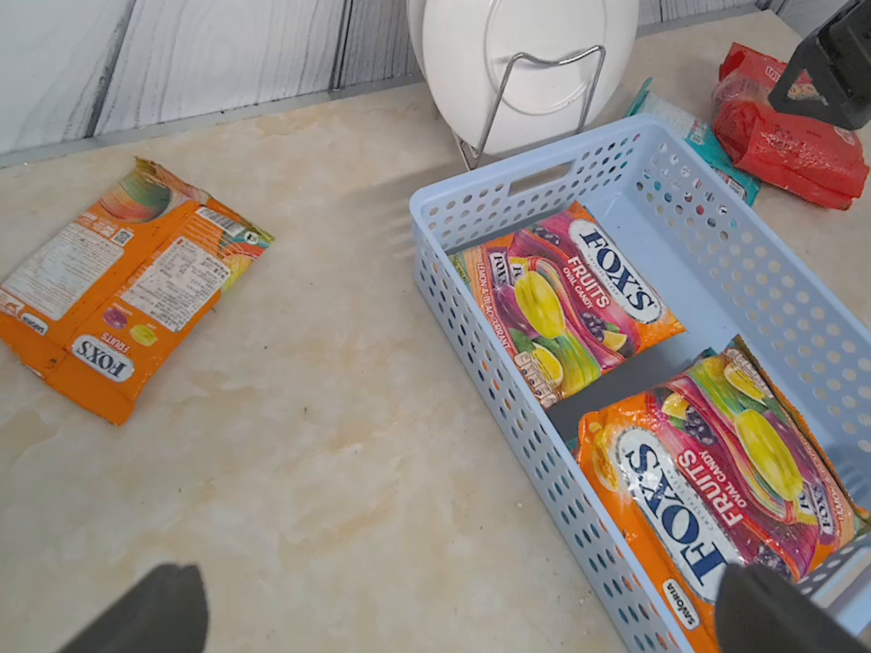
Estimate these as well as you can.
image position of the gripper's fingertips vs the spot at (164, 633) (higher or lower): higher
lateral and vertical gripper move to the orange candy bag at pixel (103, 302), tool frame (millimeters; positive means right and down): [-232, 106]
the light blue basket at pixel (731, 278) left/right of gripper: right
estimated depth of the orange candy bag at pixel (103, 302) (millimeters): 378
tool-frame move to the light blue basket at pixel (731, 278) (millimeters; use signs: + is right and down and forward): [239, 132, 343]
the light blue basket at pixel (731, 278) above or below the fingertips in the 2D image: above
